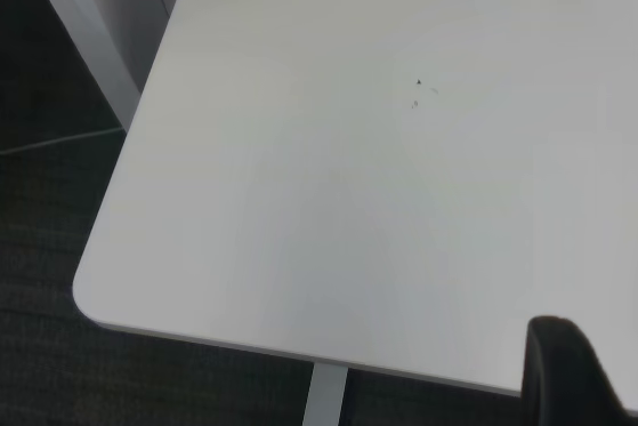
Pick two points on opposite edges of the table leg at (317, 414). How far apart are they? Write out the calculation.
Real size: about 6.6 cm
Edge pixels: (305, 413), (338, 418)
Size in pixels = sqrt((338 - 305)^2 + (418 - 413)^2) = 33 px
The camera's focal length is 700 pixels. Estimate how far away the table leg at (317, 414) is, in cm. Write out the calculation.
Depth = focal length * real size / size in pixels = 700 * 6.6 / 33 = 140.0 cm
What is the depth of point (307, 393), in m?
1.39
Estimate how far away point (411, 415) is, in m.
1.38
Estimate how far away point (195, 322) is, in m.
0.49
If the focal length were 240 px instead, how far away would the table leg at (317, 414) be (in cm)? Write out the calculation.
Depth = focal length * real size / size in pixels = 240 * 6.6 / 33 = 48.0 cm
